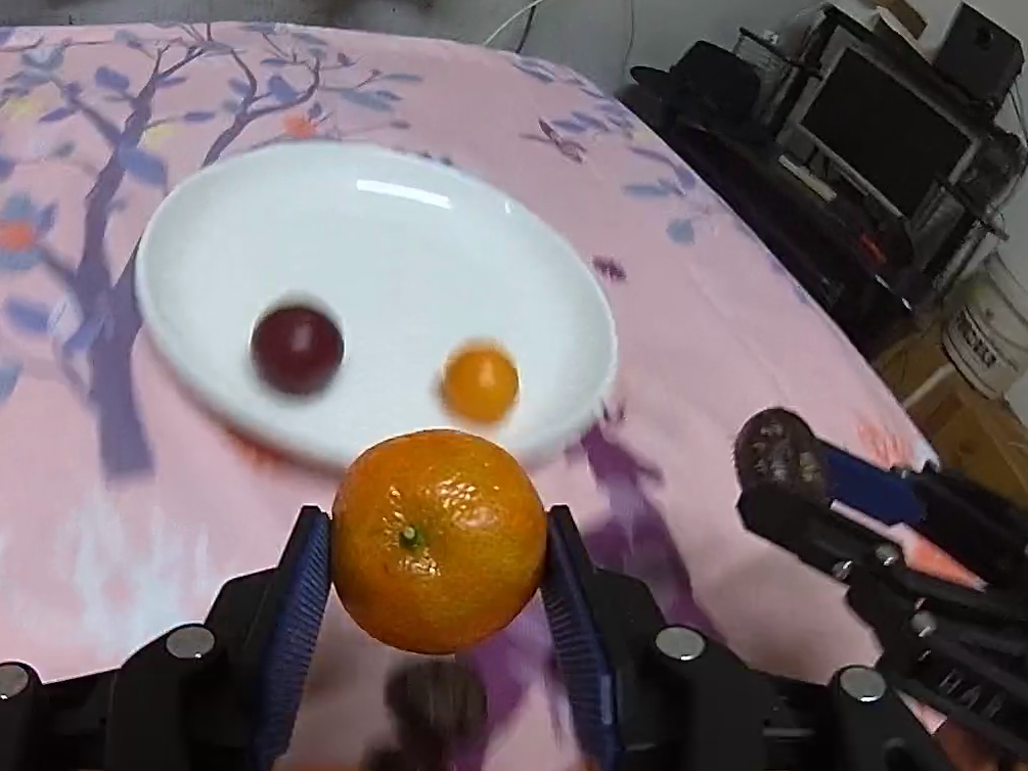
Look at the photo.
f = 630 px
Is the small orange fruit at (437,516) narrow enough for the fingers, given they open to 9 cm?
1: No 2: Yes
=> 2
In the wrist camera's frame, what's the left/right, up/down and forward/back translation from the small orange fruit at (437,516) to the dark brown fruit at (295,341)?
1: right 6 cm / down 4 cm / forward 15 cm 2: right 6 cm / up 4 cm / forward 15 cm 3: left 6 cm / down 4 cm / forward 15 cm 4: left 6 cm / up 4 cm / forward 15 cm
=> 4
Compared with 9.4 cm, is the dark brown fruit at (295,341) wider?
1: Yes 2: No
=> 2
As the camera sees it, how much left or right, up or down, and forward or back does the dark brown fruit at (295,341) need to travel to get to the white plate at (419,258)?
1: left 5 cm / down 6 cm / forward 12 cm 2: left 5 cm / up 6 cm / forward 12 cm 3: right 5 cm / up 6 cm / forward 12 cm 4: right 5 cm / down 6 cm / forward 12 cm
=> 3
